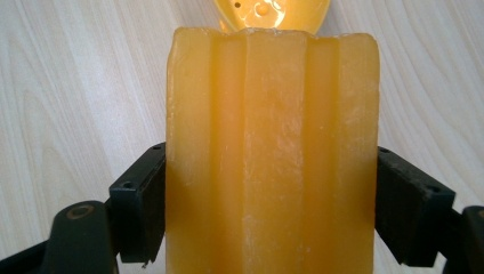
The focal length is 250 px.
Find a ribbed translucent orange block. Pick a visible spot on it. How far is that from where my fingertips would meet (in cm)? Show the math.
Where the fingertips would meet: at (261, 151), depth ≈ 11.2 cm
Ribbed translucent orange block: at (273, 94), depth ≈ 7.4 cm
Ahead = object depth - fingertip depth = 7.4 - 11.2 = -3.8 cm
Right of the fingertips ≈ 0.1 cm
Down from the fingertips ≈ -1.9 cm
Total distance = √(ahead² + right² + down²) = √((-3.8)² + 0.1² + (-1.9)²) = 4.2 cm
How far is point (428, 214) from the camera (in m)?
0.06
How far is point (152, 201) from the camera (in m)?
0.07
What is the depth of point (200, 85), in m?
0.08
